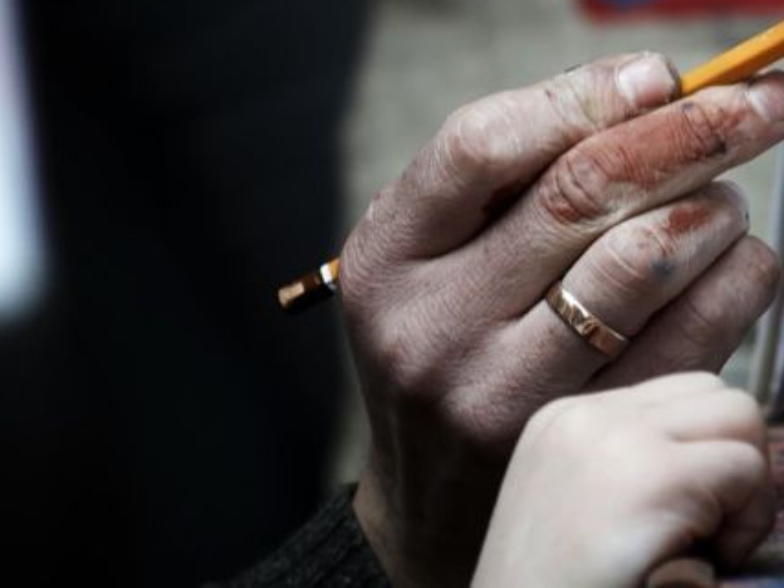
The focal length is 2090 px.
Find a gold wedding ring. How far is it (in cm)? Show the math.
Position in the image: (585, 321)
Edge pixels: (548, 290), (621, 352)
Span in the image = √((621 − 548)² + (352 − 290)²) = 96 px
True span ≈ 2.2 cm
Depth = focal length × true span ÷ span in the image = 2090 × 2.2 ÷ 96 = 47.9 cm
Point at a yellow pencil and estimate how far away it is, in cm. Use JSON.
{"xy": [693, 83], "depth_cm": 46.7}
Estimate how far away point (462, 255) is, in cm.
49.2
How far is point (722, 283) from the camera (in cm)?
48.5
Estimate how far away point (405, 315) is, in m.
0.501
